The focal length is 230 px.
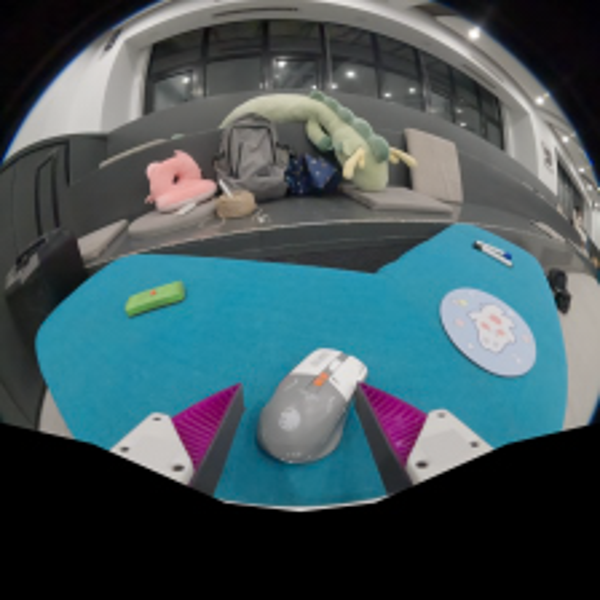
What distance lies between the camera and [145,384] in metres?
0.215

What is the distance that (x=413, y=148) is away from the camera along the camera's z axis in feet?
3.478

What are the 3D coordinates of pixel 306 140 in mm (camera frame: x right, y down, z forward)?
(32, -807, 996)

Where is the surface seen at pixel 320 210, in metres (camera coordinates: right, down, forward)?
(0.072, -0.325, 0.815)

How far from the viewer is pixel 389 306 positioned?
1.074 feet

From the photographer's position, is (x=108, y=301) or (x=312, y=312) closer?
(x=312, y=312)

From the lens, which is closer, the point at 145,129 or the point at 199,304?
the point at 199,304

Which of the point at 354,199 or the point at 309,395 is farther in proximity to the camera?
the point at 354,199

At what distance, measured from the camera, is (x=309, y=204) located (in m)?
0.895

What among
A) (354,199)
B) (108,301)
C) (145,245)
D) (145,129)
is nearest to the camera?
(108,301)

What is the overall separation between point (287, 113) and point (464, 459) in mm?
1321

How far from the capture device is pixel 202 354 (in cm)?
25.8

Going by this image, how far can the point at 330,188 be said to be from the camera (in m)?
1.114

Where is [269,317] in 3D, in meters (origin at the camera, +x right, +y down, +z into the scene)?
(-0.042, 0.025, 0.316)

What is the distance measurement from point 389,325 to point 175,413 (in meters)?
0.276

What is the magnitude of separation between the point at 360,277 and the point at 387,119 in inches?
74.12

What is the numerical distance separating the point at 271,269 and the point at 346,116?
921 mm

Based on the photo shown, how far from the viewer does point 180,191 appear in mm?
840

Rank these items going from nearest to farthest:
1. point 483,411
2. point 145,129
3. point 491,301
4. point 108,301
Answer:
point 483,411
point 491,301
point 108,301
point 145,129

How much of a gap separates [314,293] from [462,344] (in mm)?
230

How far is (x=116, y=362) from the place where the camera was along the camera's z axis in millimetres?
235

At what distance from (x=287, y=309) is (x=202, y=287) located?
0.552ft

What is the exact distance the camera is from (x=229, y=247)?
2.142 ft
